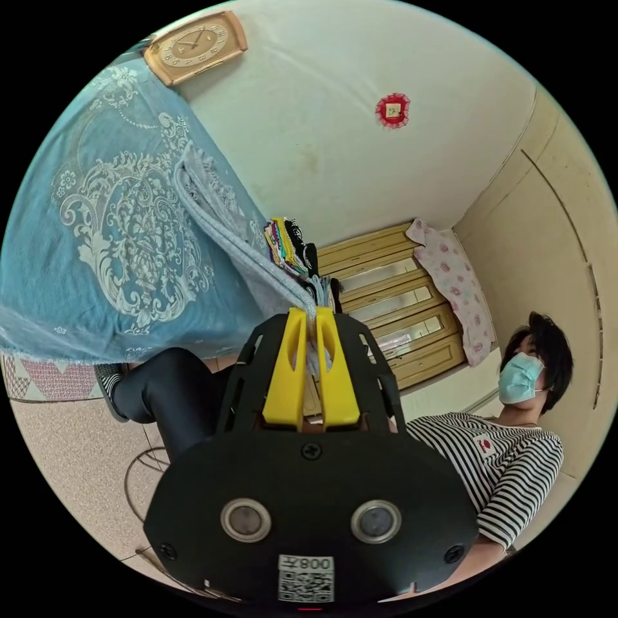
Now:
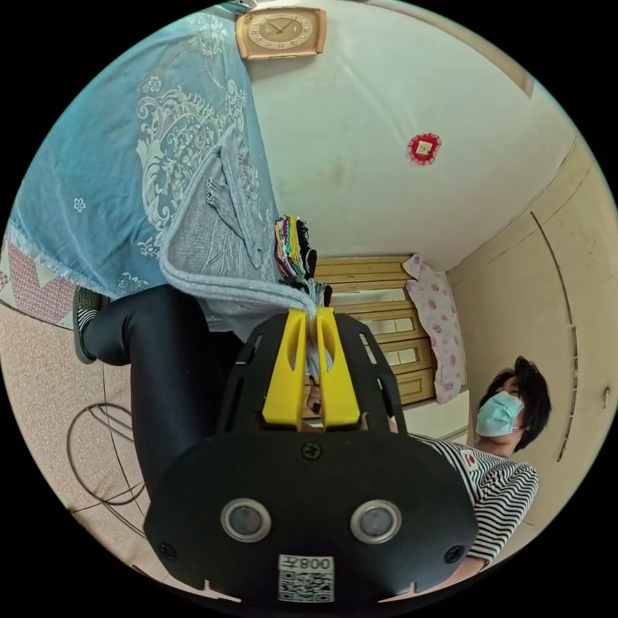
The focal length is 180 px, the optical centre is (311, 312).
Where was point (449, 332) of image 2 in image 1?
[468, 292]
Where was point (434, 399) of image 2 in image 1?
[466, 363]
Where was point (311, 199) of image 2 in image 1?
[293, 194]
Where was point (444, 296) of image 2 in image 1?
[455, 255]
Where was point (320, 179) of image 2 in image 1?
[296, 173]
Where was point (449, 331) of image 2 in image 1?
[467, 291]
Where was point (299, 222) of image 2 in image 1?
[287, 222]
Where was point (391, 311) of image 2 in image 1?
[407, 283]
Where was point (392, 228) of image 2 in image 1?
[384, 199]
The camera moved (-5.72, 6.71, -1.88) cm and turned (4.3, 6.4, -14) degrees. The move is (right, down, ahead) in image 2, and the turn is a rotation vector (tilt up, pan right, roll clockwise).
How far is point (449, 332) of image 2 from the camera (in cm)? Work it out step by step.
Match in image 1: (468, 292)
Lens distortion: too large to triangulate
Depth by eye ≈ 160.1 cm
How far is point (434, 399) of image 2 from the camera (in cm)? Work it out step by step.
Match in image 1: (466, 363)
Lens distortion: too large to triangulate
Depth by eye ≈ 151.4 cm
